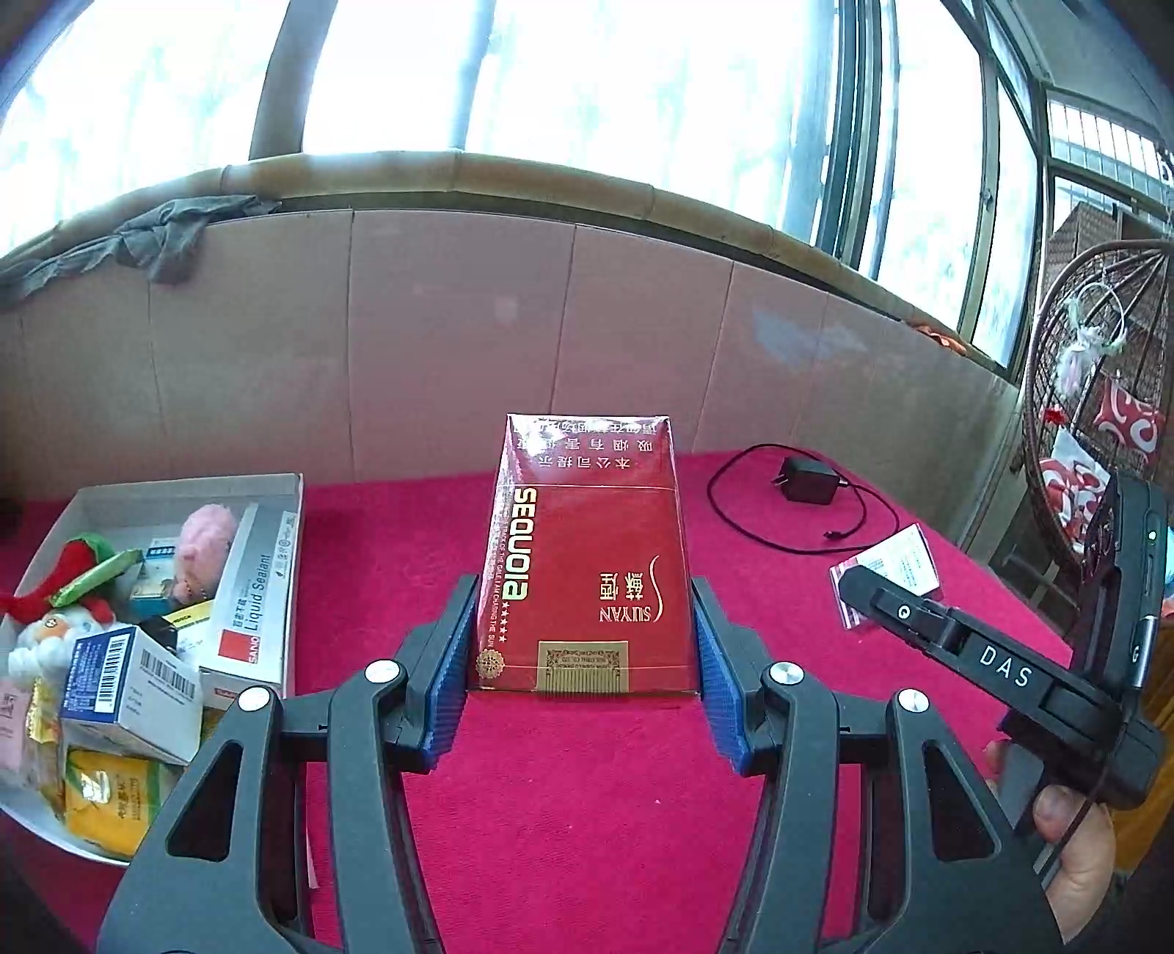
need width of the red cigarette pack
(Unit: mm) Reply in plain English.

49 millimeters

